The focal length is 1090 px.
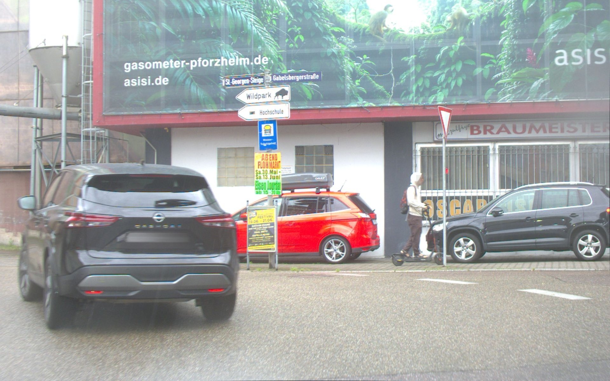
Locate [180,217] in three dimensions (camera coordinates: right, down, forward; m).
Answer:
(-1.10, 0.28, 9.77)

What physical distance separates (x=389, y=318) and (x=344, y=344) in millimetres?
1584

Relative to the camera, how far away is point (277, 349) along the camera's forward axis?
9.40 meters

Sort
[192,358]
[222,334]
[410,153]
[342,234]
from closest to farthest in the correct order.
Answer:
1. [192,358]
2. [222,334]
3. [342,234]
4. [410,153]

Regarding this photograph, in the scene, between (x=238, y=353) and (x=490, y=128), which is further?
(x=490, y=128)

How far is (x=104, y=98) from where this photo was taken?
3318 centimetres

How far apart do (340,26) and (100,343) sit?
1720 cm

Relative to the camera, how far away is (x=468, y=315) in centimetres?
1124

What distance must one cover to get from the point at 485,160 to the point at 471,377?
1836cm

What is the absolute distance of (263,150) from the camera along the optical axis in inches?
1073

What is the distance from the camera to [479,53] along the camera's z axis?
2495 centimetres

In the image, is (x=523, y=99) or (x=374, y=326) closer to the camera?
(x=374, y=326)

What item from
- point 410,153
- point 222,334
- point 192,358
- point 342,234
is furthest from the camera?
point 410,153

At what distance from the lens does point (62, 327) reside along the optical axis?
9707 millimetres

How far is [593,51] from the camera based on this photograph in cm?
2440

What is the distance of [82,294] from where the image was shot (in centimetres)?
960

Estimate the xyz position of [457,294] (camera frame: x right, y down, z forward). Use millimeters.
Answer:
(1930, 1336, 13557)

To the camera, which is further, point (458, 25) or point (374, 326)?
point (458, 25)

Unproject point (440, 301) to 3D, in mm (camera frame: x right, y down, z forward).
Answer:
(1639, 1355, 12957)

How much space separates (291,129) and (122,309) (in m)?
17.7

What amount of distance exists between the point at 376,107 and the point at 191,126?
16.3 ft

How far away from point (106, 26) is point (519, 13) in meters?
10.1

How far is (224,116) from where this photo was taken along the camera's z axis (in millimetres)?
26408
